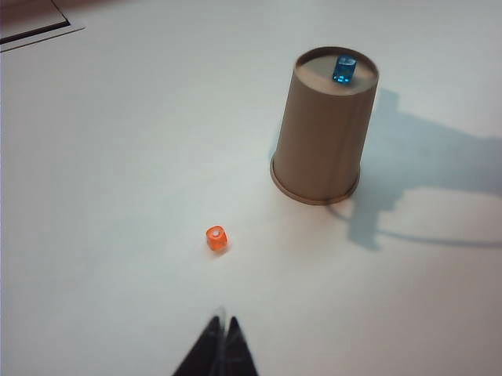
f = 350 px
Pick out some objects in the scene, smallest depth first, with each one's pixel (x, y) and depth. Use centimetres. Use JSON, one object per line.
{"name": "blue translucent dice", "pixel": [343, 70], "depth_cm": 21.8}
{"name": "orange dice", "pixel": [216, 237], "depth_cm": 23.6}
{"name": "brown paper cup", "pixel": [316, 159], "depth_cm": 24.2}

